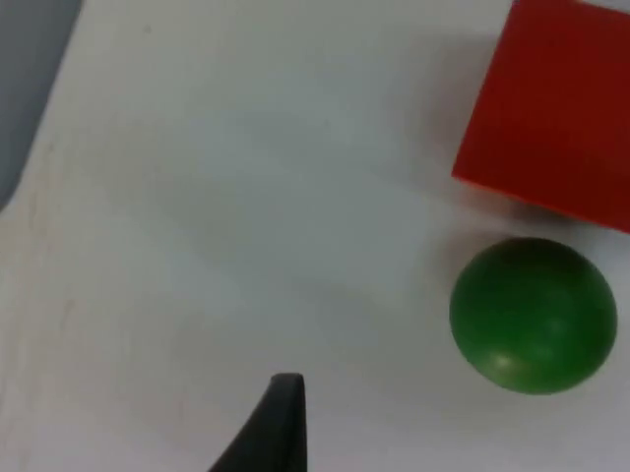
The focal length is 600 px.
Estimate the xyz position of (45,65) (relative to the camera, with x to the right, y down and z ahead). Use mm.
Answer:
(-119, -79, 265)

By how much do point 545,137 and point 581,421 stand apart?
0.098 m

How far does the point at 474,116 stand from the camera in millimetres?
156

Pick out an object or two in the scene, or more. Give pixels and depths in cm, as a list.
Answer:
- green ball (533, 316): 16.0 cm
- red cube (550, 107): 15.0 cm

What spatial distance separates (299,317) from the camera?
0.222 meters

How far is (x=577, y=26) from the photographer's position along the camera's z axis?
148 mm

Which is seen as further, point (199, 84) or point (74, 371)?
point (74, 371)

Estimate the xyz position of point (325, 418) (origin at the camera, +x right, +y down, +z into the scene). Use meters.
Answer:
(0.002, 0.062, 0.220)

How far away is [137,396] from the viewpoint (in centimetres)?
24.4

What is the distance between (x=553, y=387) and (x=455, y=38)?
115mm

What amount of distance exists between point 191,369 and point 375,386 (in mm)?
73

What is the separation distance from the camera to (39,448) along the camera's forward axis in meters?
0.260

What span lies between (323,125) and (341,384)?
0.094 metres

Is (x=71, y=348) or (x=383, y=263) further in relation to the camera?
(x=71, y=348)

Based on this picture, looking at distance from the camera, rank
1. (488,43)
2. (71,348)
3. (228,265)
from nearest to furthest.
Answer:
(488,43), (228,265), (71,348)

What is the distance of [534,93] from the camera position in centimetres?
15.1

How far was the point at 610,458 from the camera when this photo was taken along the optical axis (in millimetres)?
192

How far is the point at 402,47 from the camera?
207 mm
